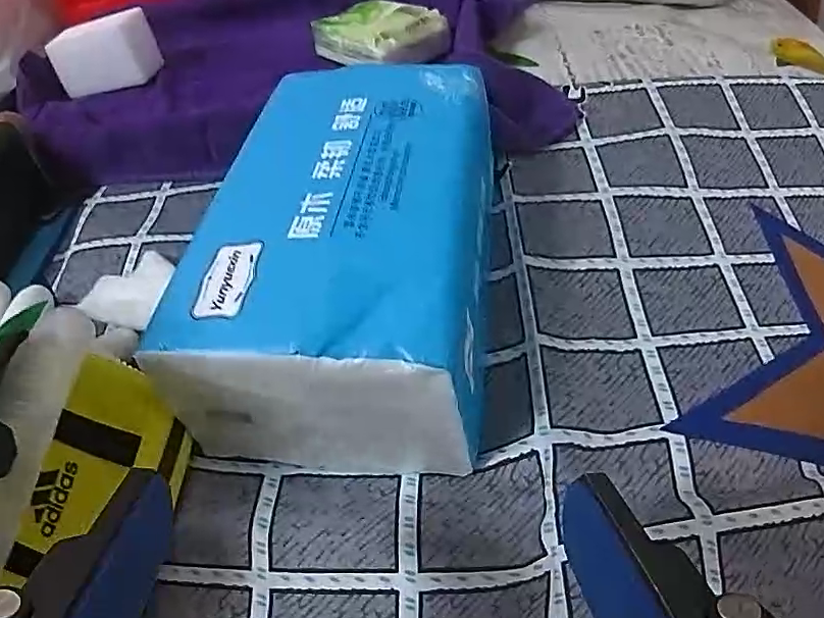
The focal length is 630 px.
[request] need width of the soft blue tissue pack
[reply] 8.9 centimeters
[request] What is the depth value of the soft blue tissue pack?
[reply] 15.5 centimeters
